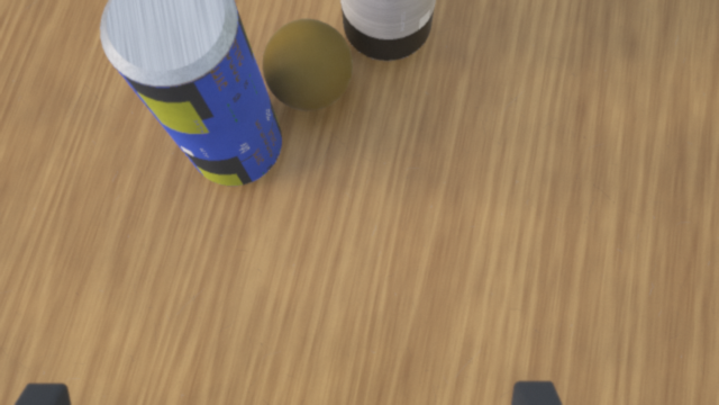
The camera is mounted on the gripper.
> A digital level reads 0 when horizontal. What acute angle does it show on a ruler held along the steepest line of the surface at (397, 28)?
around 90 deg
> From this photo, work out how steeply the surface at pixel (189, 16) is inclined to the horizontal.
around 0 deg
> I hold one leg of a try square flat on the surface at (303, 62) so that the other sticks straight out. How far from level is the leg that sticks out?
around 66 deg
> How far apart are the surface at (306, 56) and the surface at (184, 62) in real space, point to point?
around 0.104 metres
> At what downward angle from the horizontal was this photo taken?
around 74 deg
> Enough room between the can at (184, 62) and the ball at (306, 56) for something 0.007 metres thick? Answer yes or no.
no
